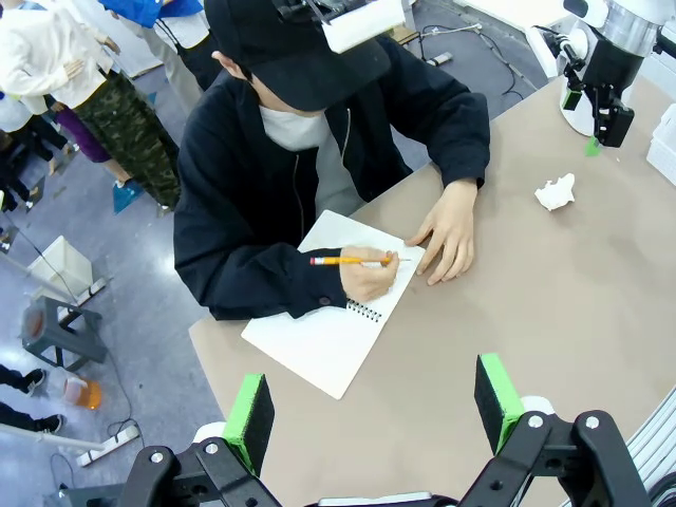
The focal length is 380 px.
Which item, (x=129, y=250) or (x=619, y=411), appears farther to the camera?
(x=129, y=250)

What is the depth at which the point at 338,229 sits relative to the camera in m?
0.68

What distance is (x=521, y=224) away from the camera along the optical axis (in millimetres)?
588

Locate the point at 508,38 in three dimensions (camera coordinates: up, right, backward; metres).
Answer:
(1.478, 1.157, -2.095)

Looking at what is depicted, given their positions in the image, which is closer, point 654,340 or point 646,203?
point 654,340

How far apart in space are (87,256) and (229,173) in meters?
2.17

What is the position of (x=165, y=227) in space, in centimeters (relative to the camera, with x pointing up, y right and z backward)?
(17.9, -99.4, -206.9)

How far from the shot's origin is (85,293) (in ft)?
6.46

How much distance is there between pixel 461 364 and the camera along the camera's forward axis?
0.52m

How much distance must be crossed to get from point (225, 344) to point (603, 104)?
677 mm

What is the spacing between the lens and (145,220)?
7.043 ft

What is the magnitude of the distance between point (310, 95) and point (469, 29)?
95.78 inches

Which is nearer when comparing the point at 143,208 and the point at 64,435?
the point at 64,435

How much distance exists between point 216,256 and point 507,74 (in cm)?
209.7

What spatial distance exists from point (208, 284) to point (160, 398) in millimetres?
1321

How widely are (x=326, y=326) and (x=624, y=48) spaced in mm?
565

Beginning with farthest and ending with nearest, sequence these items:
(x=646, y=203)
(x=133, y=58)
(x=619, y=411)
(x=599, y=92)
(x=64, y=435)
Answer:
(x=133, y=58) > (x=64, y=435) > (x=646, y=203) > (x=619, y=411) > (x=599, y=92)

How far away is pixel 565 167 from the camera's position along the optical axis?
61.0cm

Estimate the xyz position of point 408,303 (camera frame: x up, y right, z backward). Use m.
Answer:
(-0.070, 0.111, -0.584)

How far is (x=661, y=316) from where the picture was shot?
44.9 cm

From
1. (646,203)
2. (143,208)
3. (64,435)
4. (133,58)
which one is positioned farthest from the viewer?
(133,58)

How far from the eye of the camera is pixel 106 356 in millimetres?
1782

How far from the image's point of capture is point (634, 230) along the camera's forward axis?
1.708ft
